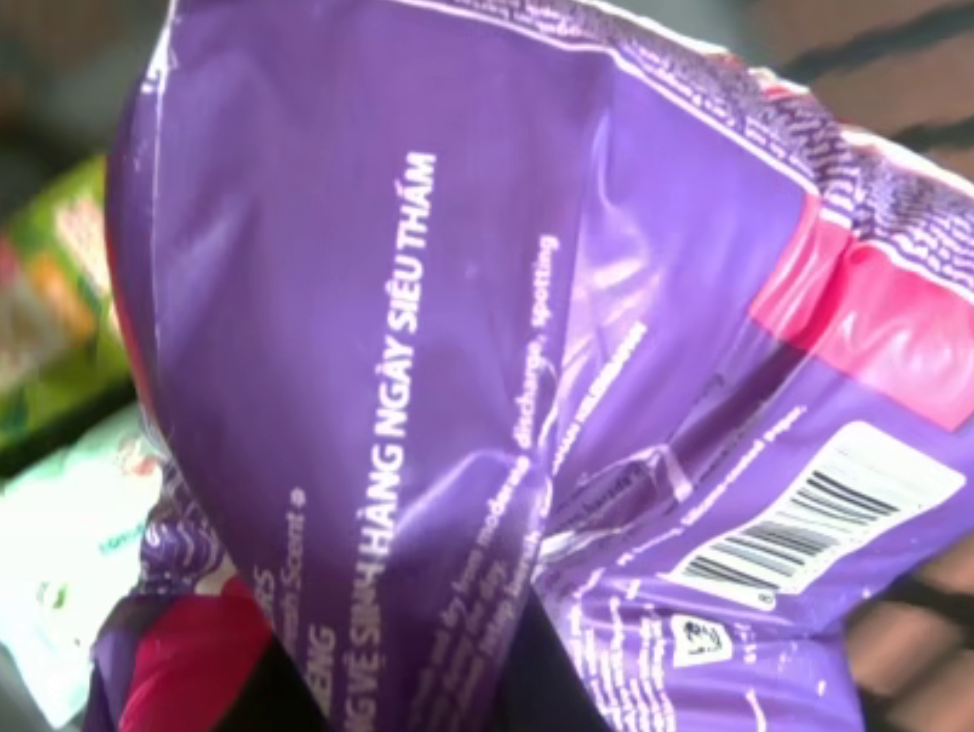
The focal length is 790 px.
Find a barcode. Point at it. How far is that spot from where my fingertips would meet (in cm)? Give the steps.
Where the fingertips would meet: pixel (385, 601), depth ≈ 9.5 cm
Barcode: pixel (868, 481), depth ≈ 9.9 cm
Ahead = object depth - fingertip depth = 9.9 - 9.5 = 0.4 cm
Right of the fingertips ≈ 6.1 cm
Down from the fingertips ≈ -1.4 cm
Distance = sqrt(ahead^2 + right^2 + down^2) = sqrt(0.4^2 + 6.1^2 + (-1.4)^2) = 6.3 cm
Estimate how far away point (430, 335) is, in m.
0.08
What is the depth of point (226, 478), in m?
0.08
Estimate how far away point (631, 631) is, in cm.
10.3
